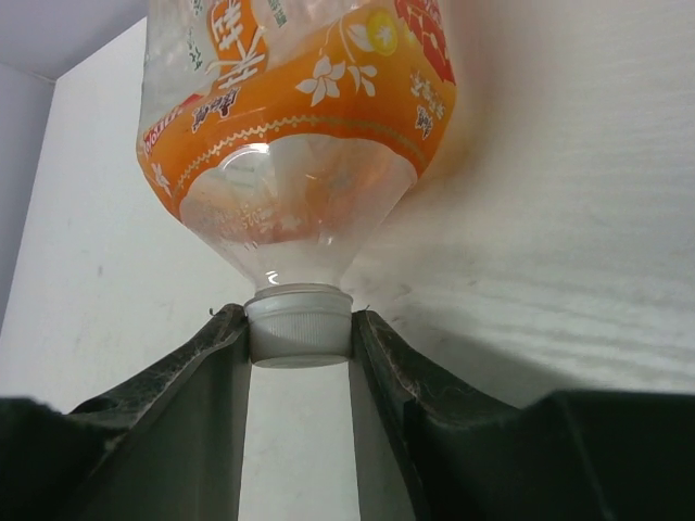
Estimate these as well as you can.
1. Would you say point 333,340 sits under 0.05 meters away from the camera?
no
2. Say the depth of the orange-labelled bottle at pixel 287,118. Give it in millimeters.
115 millimeters
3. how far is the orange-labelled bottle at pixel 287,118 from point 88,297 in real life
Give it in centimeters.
33.1 centimeters
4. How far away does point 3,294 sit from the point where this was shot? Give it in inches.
23.3 inches
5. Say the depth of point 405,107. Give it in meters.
0.122 meters
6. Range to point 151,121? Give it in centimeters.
14.1 centimeters
